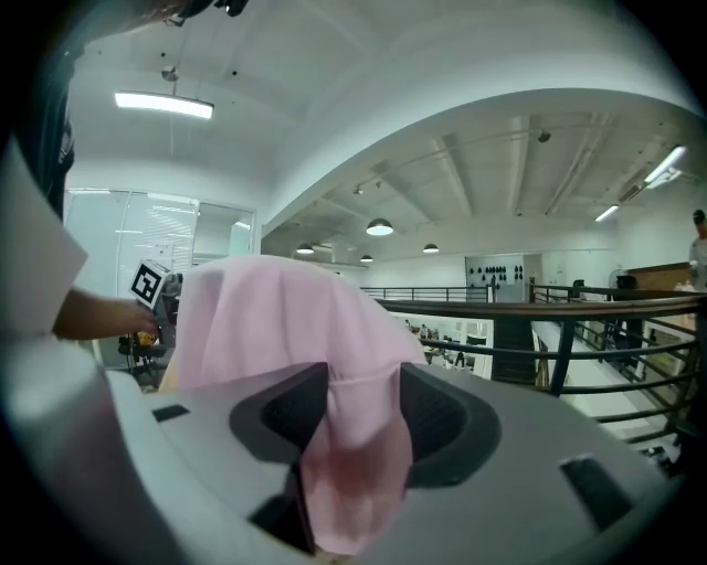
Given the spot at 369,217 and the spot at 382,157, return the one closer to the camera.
the spot at 382,157
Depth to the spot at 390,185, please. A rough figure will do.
approximately 399 cm
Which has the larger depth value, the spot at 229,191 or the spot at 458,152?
the spot at 458,152
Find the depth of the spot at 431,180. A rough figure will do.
approximately 391 cm
